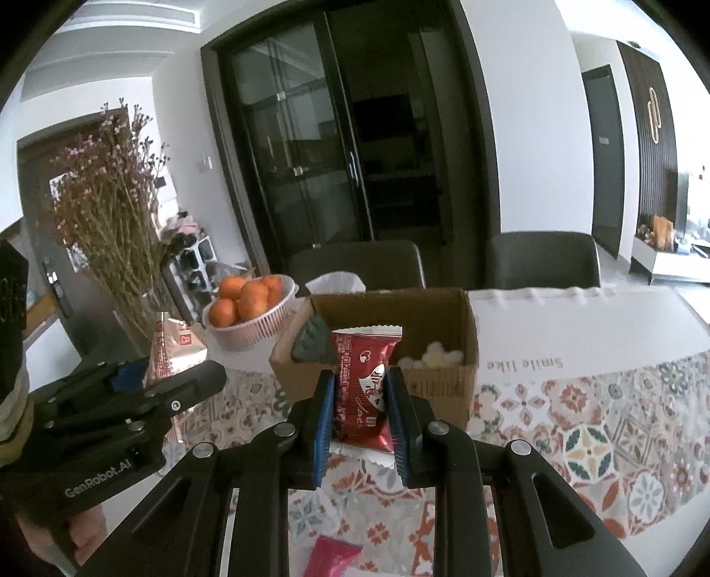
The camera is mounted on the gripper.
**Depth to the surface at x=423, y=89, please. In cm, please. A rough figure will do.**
Looks like 115 cm.

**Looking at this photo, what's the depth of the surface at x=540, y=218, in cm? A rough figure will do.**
116 cm or so.

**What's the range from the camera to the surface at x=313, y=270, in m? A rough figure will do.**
Roughly 0.75 m from the viewpoint.

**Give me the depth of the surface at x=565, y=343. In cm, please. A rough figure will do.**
40 cm or so.

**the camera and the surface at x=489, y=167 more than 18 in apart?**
yes

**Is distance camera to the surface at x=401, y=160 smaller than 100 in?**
yes

